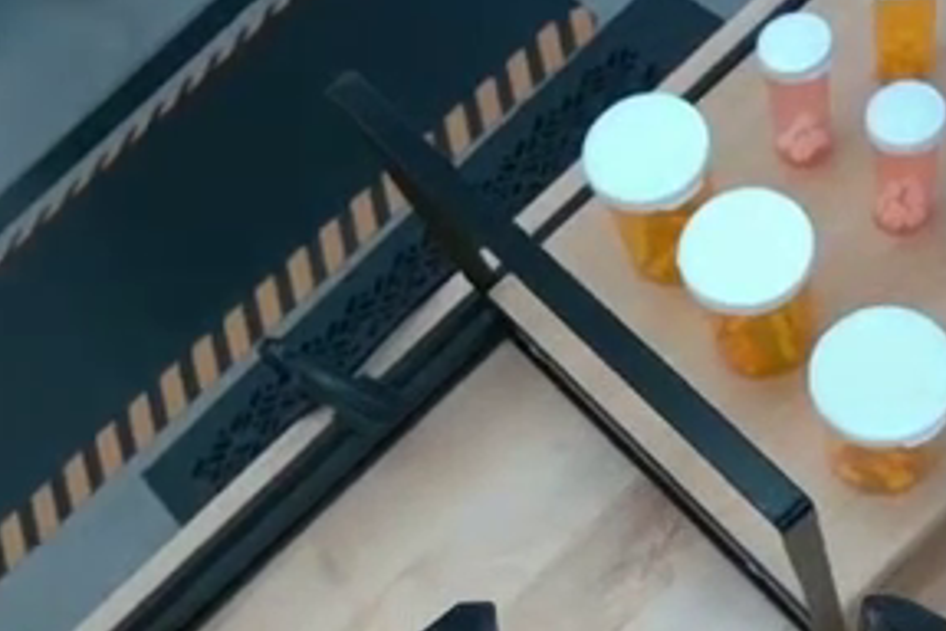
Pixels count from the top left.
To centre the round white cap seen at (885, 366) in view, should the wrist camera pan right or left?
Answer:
right
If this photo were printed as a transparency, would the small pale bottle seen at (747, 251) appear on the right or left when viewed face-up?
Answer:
right
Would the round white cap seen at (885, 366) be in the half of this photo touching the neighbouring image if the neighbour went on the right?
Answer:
yes
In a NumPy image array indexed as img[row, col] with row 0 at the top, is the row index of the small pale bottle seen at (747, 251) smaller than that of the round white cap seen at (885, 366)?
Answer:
yes
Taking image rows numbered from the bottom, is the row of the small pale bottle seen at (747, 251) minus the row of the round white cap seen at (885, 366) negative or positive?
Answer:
positive
